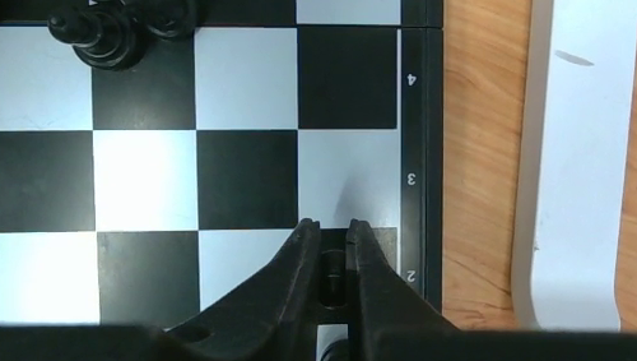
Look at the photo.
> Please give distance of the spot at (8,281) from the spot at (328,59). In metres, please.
0.122 m
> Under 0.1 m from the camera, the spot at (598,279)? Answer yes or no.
no
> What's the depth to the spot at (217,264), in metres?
0.179 m
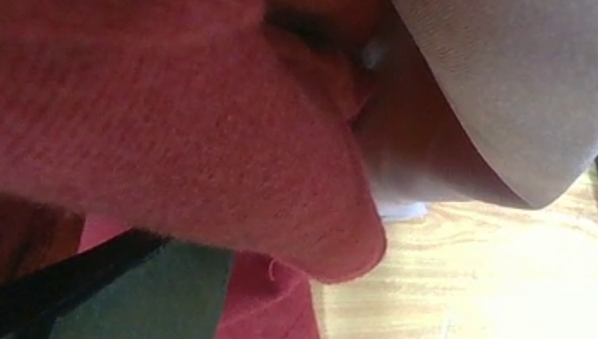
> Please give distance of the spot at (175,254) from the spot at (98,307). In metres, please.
0.026 m
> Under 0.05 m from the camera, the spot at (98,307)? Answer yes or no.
no
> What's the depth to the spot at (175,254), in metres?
0.127 m
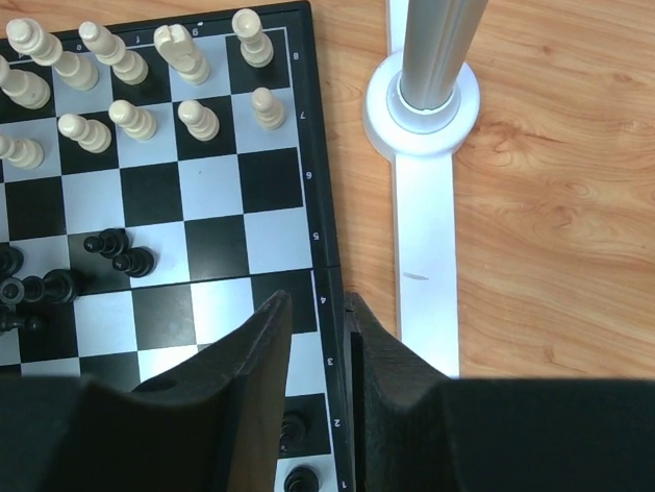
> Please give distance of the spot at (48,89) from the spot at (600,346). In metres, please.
0.329 m
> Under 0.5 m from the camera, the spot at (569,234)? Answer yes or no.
yes
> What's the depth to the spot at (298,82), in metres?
0.235 m
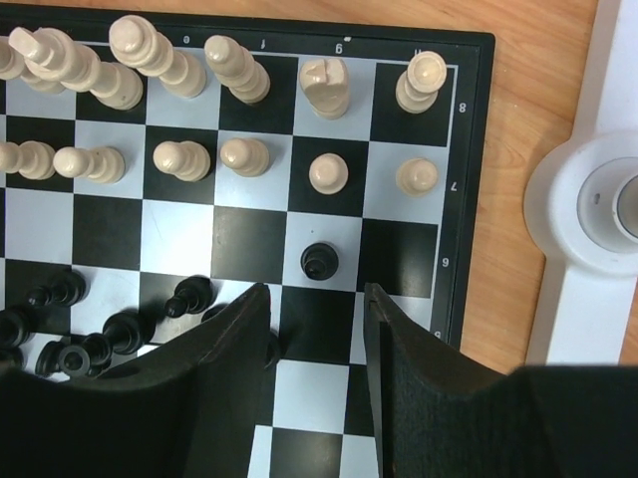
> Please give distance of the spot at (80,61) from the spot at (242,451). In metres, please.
0.131 m
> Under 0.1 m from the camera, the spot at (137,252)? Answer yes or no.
no
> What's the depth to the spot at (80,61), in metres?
0.143 m
